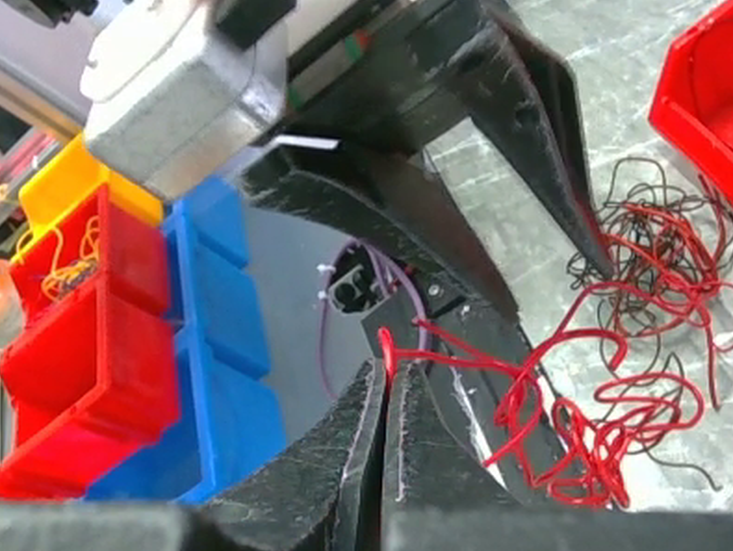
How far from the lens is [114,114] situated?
154 mm

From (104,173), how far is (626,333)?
482 millimetres

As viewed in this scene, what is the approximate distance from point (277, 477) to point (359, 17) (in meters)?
0.144

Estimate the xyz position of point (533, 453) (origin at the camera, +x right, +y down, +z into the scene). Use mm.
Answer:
(120, 128, 513)

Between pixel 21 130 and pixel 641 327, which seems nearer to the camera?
pixel 641 327

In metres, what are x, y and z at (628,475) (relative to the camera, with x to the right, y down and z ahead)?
(0.172, 0.132, 0.466)

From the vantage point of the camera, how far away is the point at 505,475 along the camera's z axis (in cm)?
51.7

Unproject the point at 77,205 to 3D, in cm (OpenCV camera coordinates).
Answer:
(-26.4, -6.4, 68.7)

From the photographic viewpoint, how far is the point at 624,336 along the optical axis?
508mm

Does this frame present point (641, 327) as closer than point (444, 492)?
No

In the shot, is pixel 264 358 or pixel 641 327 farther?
pixel 264 358

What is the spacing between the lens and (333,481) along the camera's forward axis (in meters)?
0.085

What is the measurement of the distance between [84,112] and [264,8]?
2.453ft

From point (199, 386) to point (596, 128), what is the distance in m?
0.393

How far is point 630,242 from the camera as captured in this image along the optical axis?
0.538m

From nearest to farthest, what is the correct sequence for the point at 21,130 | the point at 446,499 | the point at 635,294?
the point at 446,499 < the point at 635,294 < the point at 21,130

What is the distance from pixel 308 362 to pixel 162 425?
168 millimetres

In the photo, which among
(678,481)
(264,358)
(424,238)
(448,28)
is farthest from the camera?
(264,358)

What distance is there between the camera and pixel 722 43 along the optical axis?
502 mm

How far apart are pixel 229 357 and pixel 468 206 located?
25.3 centimetres

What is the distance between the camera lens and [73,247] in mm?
700

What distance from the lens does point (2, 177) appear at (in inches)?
51.99

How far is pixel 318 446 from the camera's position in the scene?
0.097 metres
